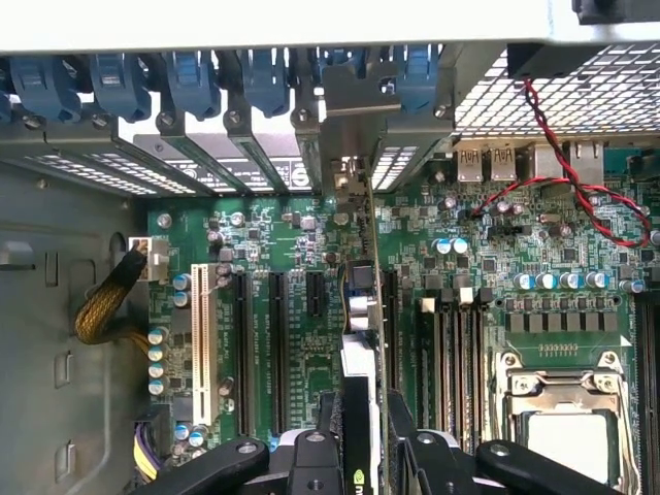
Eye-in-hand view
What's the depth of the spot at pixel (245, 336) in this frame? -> Approximately 22.4 centimetres.
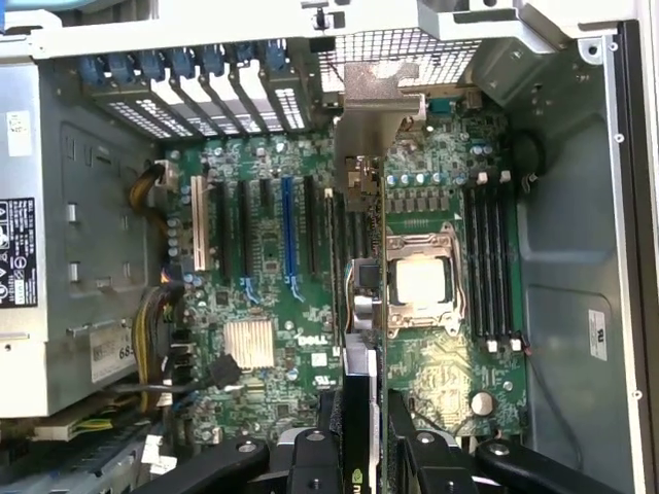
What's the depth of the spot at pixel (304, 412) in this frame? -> Approximately 37.1 centimetres.
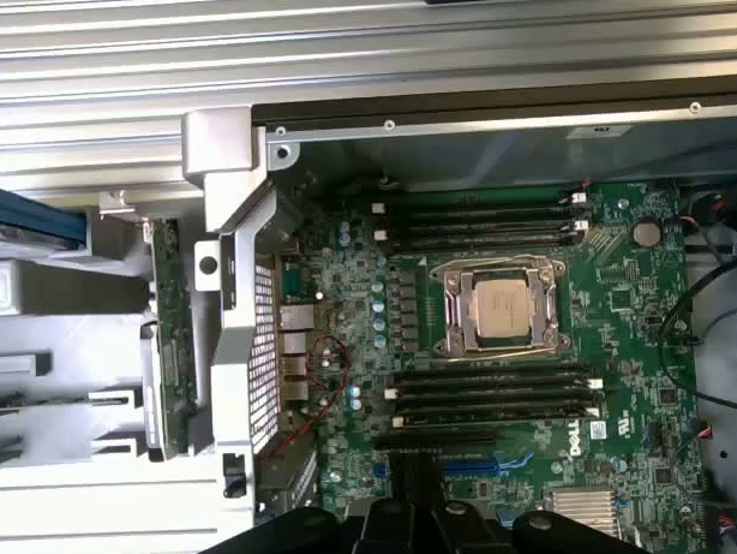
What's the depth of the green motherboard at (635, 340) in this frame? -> Approximately 35.0 centimetres.
